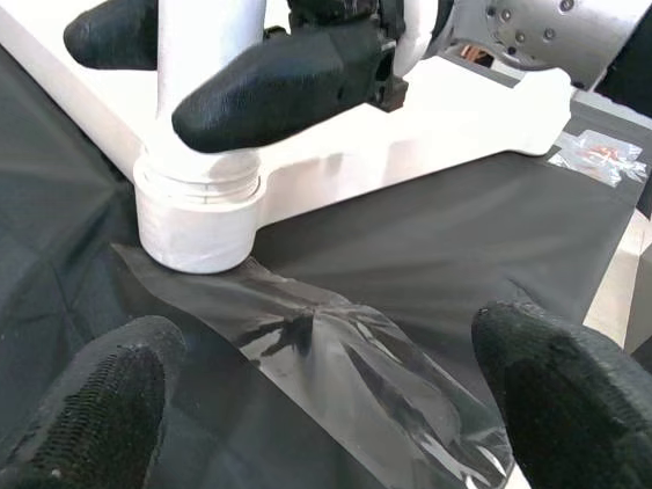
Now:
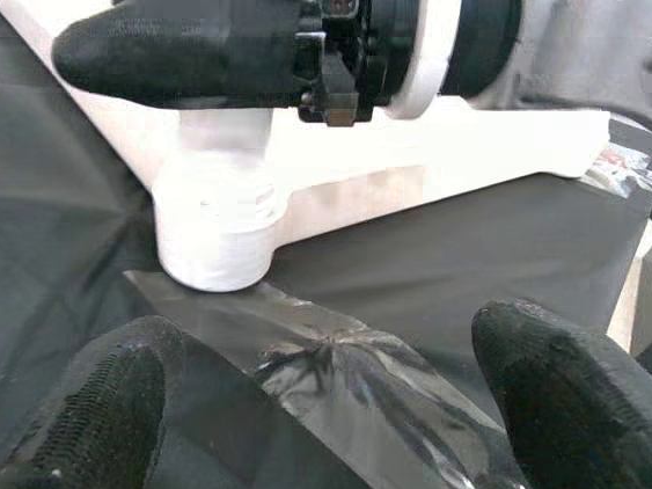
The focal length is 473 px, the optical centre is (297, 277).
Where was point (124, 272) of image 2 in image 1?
[111, 245]
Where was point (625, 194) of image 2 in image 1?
[613, 183]
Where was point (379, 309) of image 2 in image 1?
[361, 285]
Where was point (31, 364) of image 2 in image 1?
[19, 325]
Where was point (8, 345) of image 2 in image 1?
out of view
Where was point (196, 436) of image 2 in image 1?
[177, 396]
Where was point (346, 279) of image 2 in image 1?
[331, 255]
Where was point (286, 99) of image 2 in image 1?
moved
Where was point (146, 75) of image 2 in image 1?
moved
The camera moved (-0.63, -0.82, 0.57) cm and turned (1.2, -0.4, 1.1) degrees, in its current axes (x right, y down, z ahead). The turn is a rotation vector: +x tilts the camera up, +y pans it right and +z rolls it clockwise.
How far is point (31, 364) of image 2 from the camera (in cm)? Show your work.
In image 1: (19, 325)
Lens distortion: small
With the camera's turn undone = (19, 325) rotated by (-1.2, 0.4, -1.1) degrees = (24, 340)
Shift in y = 340 − 364 = -24 px
Pixels from centre = 340 − 277 = 63 px
Depth = (focal length × move down − pixels from centre × move ahead) ÷ shift = (473 × (-0.82) − 63 × 0.57) ÷ (-24) = (-387.86 − 35.91) ÷ (-24) = -423.77 ÷ (-24) = 17.7 cm
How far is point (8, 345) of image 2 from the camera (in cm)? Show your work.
In image 1: out of view, so can't triangulate
Estimated depth ≈ 17.9 cm
